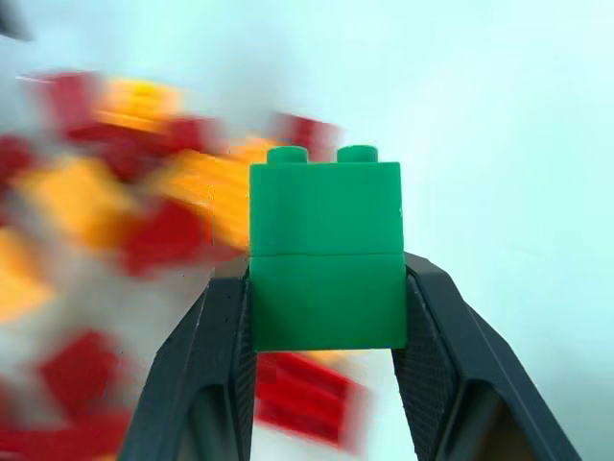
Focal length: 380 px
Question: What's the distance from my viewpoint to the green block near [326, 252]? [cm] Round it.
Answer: 8 cm.

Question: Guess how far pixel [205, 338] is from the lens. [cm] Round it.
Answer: 6 cm.

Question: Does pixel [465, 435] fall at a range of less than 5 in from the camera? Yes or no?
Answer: Yes.

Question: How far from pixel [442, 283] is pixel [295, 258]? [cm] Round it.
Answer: 3 cm.

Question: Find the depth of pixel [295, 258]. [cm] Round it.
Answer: 8 cm.

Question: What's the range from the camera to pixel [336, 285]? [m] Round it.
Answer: 0.08 m.

